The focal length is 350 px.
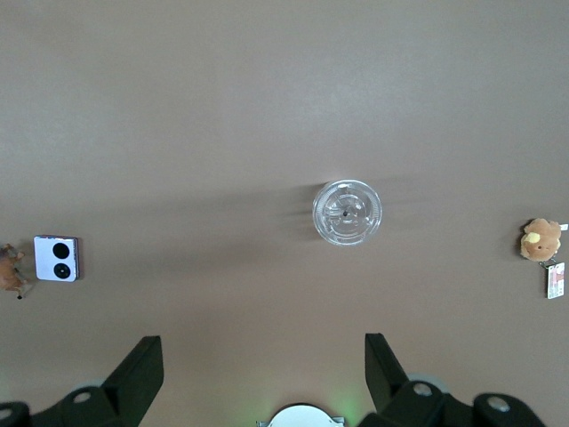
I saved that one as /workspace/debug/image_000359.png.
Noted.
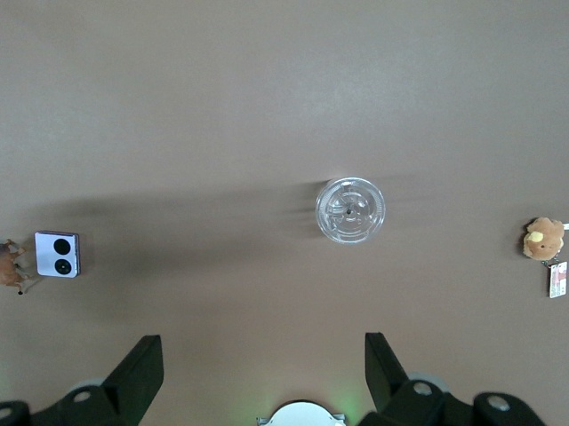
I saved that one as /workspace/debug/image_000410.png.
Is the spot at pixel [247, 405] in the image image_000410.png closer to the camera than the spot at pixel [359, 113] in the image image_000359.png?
No
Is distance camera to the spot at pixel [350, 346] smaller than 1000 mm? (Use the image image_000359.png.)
Yes
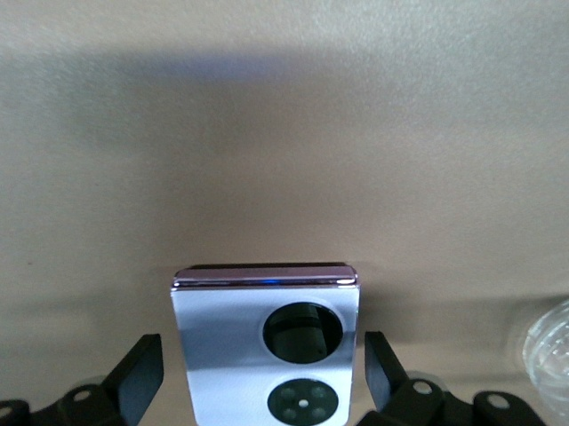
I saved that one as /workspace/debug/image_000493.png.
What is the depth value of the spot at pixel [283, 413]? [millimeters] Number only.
149
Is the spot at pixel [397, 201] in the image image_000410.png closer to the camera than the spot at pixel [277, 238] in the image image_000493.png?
No
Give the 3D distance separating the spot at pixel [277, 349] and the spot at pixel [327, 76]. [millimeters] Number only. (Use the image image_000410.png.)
526
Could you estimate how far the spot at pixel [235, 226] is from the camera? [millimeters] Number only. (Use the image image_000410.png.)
638
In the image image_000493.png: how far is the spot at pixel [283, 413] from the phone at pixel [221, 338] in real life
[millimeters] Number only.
46
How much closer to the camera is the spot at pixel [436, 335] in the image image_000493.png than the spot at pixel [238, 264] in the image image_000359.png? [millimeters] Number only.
504
